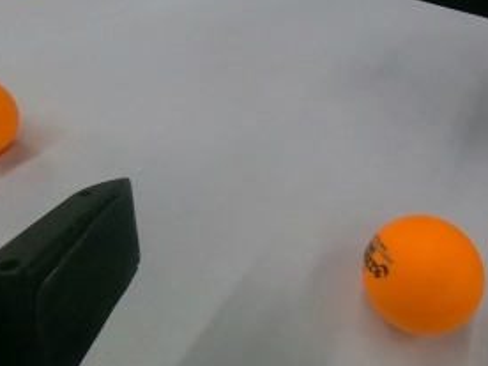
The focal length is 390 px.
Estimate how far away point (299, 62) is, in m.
0.282
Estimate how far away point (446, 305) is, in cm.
11.8
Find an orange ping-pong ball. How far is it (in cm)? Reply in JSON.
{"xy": [425, 273], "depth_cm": 11.8}
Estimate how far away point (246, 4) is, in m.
0.354
